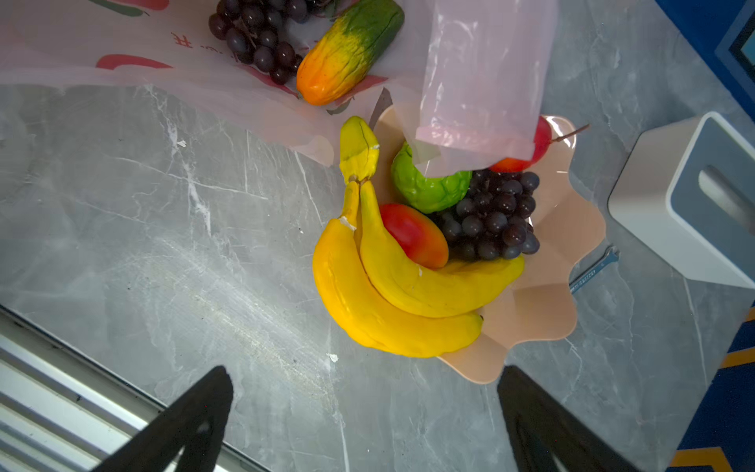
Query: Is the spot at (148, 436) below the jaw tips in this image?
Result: yes
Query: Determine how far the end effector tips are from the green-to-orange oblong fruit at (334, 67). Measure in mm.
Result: 233 mm
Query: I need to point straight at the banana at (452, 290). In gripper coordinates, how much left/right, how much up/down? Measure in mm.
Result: right 63 mm and down 37 mm
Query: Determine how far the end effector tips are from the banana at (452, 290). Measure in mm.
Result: 117 mm
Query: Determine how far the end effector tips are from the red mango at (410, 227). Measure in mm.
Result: 133 mm
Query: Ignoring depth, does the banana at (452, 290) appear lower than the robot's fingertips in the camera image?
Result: no
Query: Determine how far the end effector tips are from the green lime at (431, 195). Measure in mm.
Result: 150 mm
